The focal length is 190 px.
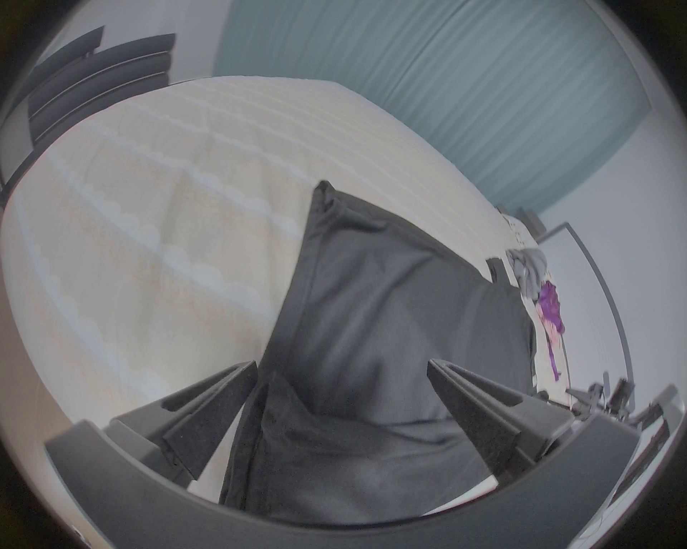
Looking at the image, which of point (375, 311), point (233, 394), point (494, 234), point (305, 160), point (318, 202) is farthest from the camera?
point (494, 234)

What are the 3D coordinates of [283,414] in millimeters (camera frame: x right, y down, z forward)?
(-34, 80, 88)

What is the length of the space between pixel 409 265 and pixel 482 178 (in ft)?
5.43

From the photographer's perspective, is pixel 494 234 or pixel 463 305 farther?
pixel 494 234

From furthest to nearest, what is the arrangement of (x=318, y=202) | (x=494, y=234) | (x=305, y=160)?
(x=494, y=234) > (x=305, y=160) > (x=318, y=202)

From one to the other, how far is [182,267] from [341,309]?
0.12 metres

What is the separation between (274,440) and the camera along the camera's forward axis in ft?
0.25

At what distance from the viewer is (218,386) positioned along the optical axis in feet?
0.20

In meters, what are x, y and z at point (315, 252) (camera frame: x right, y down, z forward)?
(-0.022, -0.019, 0.155)

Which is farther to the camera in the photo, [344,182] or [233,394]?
[344,182]

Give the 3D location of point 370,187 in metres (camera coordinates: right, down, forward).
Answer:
(0.043, -0.132, 0.264)

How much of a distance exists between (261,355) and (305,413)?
0.04m

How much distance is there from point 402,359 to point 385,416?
4.8 cm

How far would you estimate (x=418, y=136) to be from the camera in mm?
875

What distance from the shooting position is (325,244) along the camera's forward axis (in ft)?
0.54

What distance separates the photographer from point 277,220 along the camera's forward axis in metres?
0.16

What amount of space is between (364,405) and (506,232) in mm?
1210

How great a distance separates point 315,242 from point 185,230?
10.6cm

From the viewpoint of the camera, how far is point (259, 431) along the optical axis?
0.08 meters

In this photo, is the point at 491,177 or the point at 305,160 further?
the point at 491,177

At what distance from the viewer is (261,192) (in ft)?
0.54

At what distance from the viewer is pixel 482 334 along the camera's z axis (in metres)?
0.22

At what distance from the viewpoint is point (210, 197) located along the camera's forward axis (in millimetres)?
135
